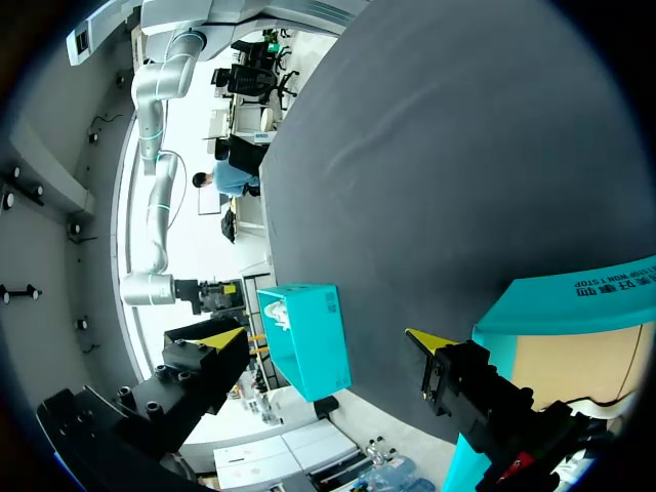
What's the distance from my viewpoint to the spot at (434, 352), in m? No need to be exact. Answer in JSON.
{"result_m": 0.07}
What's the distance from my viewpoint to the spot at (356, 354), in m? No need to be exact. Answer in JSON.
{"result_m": 0.49}
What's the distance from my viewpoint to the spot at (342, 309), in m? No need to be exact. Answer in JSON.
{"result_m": 0.53}
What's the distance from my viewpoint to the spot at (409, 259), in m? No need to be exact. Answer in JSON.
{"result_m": 0.33}
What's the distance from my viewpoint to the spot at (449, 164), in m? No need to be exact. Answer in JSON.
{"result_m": 0.24}
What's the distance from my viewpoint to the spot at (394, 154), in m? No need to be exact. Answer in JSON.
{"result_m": 0.33}
